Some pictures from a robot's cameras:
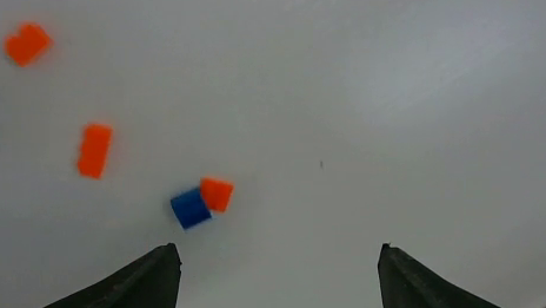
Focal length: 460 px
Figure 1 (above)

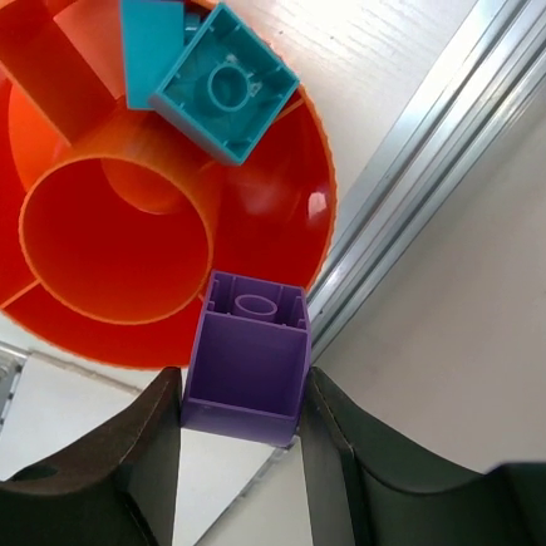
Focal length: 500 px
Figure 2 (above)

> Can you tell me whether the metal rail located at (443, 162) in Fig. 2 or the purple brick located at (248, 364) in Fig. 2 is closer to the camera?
The purple brick
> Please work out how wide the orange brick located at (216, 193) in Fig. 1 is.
Around 1.5 cm
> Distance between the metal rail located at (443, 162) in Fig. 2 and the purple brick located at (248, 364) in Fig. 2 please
Around 21.0 cm
